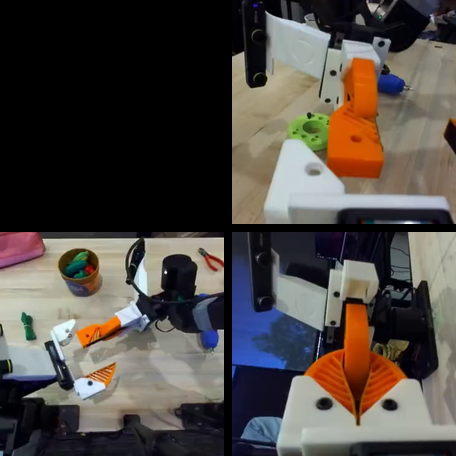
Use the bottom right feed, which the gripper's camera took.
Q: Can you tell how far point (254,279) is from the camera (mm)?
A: The camera is 323 mm from point (254,279).
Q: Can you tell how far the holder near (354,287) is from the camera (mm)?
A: The camera is 223 mm from the holder near (354,287).
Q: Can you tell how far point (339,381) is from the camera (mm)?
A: The camera is 163 mm from point (339,381).
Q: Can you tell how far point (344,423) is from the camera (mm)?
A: The camera is 126 mm from point (344,423).
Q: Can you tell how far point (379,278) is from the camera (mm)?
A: The camera is 829 mm from point (379,278).
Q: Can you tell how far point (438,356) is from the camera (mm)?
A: The camera is 384 mm from point (438,356).
